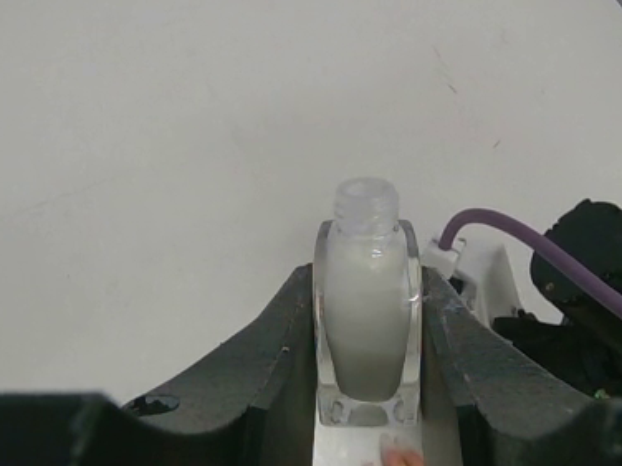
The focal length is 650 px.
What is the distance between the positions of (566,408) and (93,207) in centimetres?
45.3

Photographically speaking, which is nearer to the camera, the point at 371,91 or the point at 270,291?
the point at 270,291

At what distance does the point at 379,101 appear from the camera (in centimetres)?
58.1

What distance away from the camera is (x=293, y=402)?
0.303ft

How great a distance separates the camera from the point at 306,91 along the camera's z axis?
0.567 metres

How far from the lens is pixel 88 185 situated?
490 mm

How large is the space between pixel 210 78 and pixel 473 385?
0.501m

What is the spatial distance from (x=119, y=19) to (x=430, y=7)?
29.9 cm

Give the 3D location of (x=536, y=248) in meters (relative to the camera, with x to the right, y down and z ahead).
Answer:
(0.109, 0.008, 0.305)

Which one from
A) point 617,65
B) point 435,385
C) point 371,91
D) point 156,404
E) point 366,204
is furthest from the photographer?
point 617,65

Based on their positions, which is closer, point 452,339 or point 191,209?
point 452,339

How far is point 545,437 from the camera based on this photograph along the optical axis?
41mm

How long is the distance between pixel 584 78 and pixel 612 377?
425 mm

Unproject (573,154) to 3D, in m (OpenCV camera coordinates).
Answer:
(0.257, -0.077, 0.612)

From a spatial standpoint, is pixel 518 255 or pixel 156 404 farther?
pixel 518 255

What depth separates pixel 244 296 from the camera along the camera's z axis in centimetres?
48.3

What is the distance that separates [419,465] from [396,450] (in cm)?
1.9

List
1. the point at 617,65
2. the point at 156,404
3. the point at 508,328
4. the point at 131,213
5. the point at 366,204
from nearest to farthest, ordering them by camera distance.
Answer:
the point at 156,404 → the point at 366,204 → the point at 508,328 → the point at 131,213 → the point at 617,65

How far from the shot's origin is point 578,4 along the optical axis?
2.297 ft

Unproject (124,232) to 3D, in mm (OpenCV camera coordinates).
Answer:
(-132, -1, 482)

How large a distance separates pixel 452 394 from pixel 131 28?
53.3 centimetres

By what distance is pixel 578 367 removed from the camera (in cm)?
34.4

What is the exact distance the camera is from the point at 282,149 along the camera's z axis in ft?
1.766
